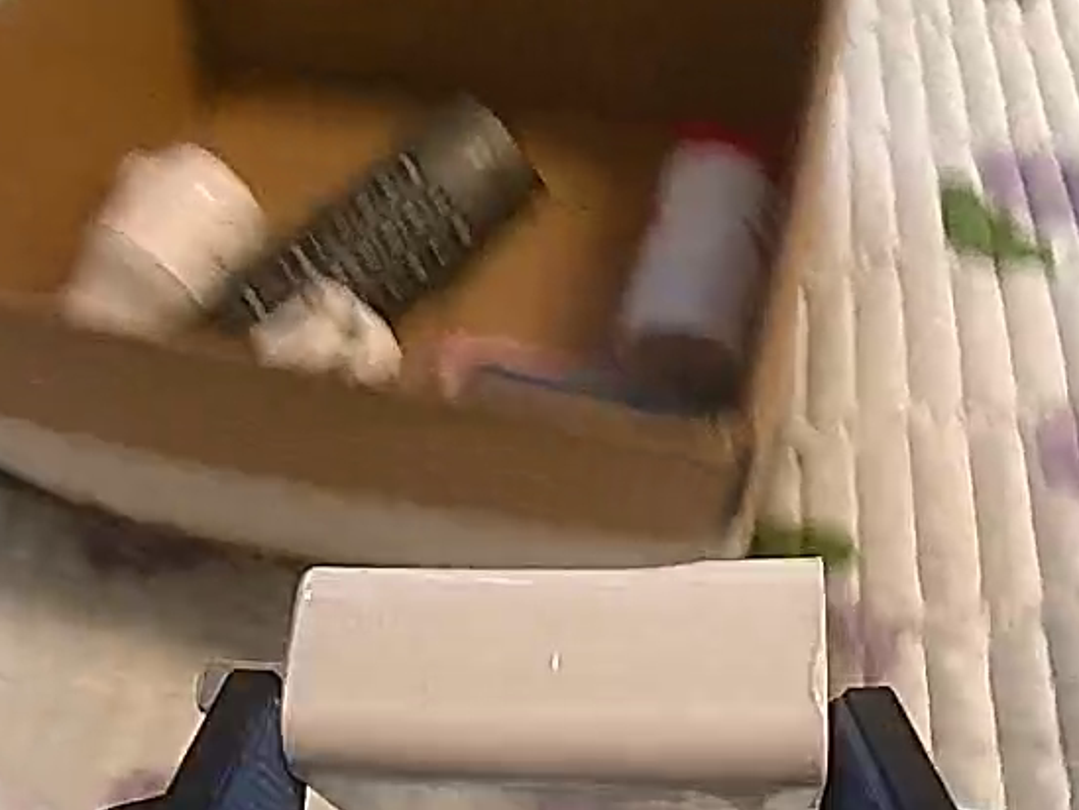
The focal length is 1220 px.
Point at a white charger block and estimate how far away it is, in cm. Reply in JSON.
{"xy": [559, 667], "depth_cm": 10.9}
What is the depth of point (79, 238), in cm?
35.1
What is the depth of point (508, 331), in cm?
35.0
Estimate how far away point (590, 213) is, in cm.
37.5
